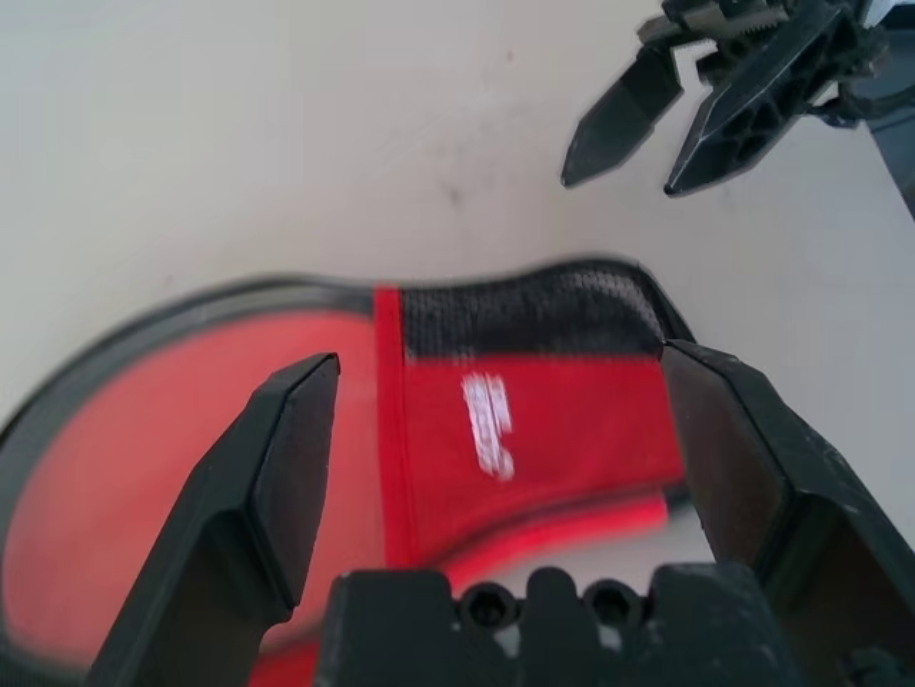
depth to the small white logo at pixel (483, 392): 22.2 cm
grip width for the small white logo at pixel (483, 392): 1.5 cm
